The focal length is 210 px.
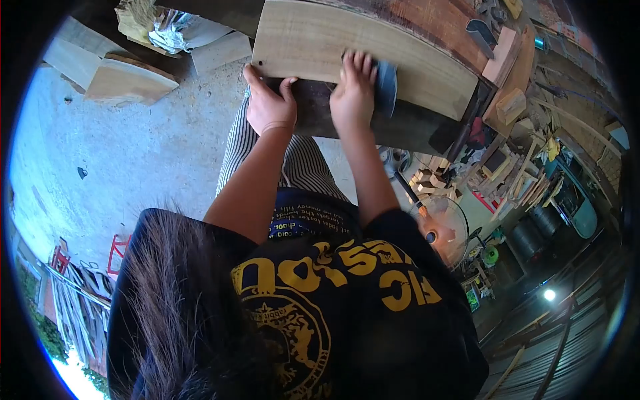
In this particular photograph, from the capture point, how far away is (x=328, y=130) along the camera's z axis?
40.3 cm

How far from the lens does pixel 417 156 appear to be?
4.996 feet

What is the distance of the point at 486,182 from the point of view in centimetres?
121.4

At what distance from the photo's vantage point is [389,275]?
17.7cm

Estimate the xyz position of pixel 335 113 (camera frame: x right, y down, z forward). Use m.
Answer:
(0.023, -0.147, 0.325)

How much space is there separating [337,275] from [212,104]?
3.763 ft

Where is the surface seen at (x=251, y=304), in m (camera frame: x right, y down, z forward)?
(-0.045, 0.066, 0.113)

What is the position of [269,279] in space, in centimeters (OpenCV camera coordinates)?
(-3.6, 5.5, 13.3)

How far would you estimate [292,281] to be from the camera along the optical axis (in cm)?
13.5

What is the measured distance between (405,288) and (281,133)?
27.9cm

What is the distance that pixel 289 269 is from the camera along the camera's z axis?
5.80 inches

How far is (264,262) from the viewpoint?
0.490 feet

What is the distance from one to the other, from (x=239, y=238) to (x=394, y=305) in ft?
0.520

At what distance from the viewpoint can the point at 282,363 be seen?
0.088m

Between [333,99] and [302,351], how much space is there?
0.341 m

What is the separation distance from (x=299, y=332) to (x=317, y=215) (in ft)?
0.768

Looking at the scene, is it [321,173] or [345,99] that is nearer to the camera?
[345,99]

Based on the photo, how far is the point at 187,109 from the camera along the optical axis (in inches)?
34.70

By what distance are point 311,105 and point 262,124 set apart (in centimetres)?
9.9
